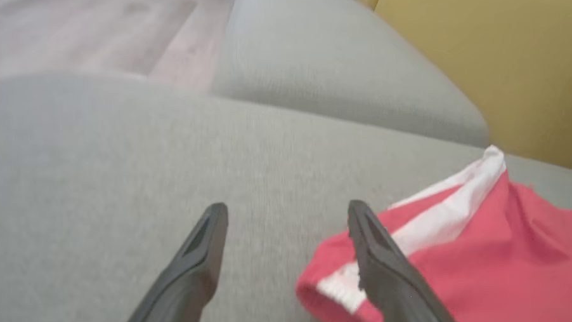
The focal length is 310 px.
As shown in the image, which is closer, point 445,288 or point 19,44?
point 445,288

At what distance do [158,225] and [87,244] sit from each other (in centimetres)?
3.9

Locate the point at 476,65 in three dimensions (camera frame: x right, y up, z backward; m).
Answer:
(0.463, 0.233, -0.760)

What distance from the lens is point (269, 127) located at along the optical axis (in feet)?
1.050

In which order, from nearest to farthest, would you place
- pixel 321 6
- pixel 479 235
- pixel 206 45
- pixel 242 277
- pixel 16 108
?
pixel 242 277, pixel 479 235, pixel 16 108, pixel 321 6, pixel 206 45

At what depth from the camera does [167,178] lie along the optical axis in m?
0.225

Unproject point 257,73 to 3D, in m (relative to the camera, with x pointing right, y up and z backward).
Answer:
(-0.048, 0.146, -0.536)

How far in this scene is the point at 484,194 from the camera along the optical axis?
250 mm

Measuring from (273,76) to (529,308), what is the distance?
470mm

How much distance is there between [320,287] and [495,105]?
727 mm

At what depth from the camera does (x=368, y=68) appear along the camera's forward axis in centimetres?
61.7

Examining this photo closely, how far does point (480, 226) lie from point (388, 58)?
1.828 feet

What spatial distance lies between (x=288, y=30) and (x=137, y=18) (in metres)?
1.259

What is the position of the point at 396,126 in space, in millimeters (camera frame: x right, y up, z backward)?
(201, 63, -569)

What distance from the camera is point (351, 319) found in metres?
0.134

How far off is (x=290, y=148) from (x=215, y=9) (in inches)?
82.64

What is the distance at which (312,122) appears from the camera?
356mm

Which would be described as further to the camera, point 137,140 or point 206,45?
point 206,45

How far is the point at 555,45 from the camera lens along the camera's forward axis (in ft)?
1.898

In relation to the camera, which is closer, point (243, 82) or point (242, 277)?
point (242, 277)

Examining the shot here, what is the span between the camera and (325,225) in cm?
22.0

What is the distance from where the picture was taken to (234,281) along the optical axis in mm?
171

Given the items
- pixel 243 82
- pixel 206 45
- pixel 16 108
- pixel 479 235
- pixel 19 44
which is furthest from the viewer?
pixel 206 45
